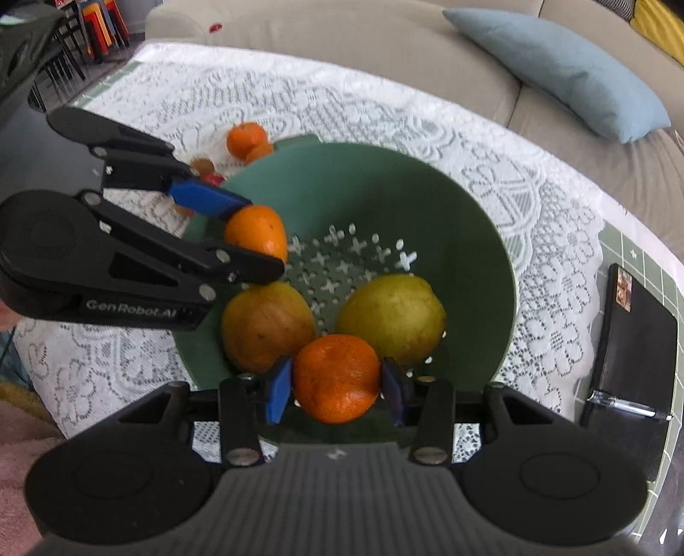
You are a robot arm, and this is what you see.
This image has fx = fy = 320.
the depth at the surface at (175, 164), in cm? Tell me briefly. From the lens, the surface at (175, 164) is about 15.1 centimetres away.
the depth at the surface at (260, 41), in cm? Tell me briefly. From the lens, the surface at (260, 41) is about 49.9 centimetres away.
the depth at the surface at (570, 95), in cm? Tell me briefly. From the lens, the surface at (570, 95) is about 35.8 centimetres away.
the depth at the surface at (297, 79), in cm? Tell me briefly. From the lens, the surface at (297, 79) is about 40.0 centimetres away.
